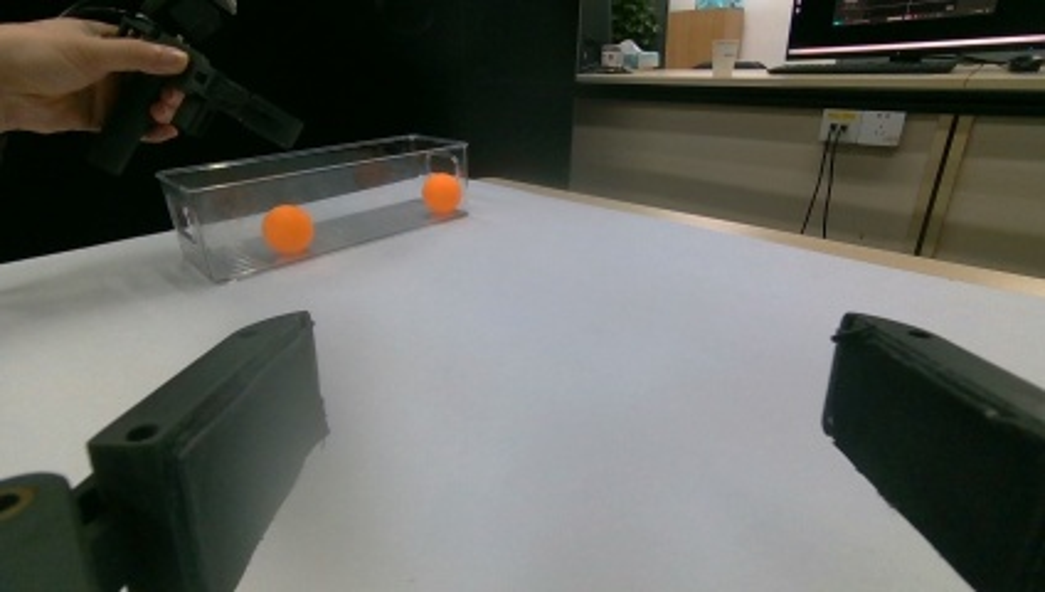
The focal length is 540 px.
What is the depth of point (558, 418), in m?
0.245
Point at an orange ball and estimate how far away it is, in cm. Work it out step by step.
Pixel: (289, 228)
Edge pixels: (262, 229), (314, 229)
Apparent size = 314 - 262 = 52 px
True size ≈ 3.9 cm
Distance from the camera = focal length * true size / apparent size = 540 * 3.9 / 52 = 40.5 cm
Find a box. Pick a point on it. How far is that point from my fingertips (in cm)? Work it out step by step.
Where the fingertips would meet: pixel (563, 326), depth ≈ 11.2 cm
Box: pixel (331, 196), depth ≈ 43.6 cm
Ahead = object depth - fingertip depth = 43.6 - 11.2 = 32.4 cm
Right of the fingertips ≈ -16.4 cm
Down from the fingertips ≈ -8.7 cm
Distance = sqrt(ahead^2 + right^2 + down^2) = sqrt(32.4^2 + (-16.4)^2 + (-8.7)^2) = 37.3 cm
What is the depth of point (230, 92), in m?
0.385
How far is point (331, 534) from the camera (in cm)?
19.0
